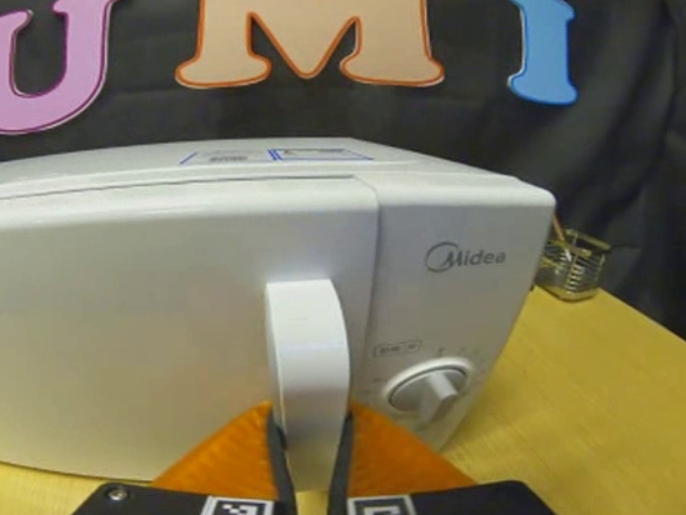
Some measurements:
Which object, the light wooden table located at column 634, row 394 or the spot at column 361, row 75, has more distance to the camera? Tell me briefly.
Farther: the spot at column 361, row 75

how far away is the round dial located at column 430, row 388 from the spot at column 492, row 450
In millimetres, please. Roughly is fine. Tell me briefly.
Just about 168 mm.

I'm trying to figure out if the vertical white handle located at column 308, row 356 or the round dial located at column 430, row 388 is closer to the camera. Which? Answer in a sentence.
The vertical white handle is nearer the lens.

Tell me: the white microwave oven located at column 108, row 306 or the spot at column 492, row 450, which is nearer the camera? Answer in a sentence.
The white microwave oven located at column 108, row 306 is the nearer one.

Pick the nearer of the spot at column 101, row 38 and the spot at column 417, row 394. Answer in a sentence.
That's the spot at column 417, row 394.

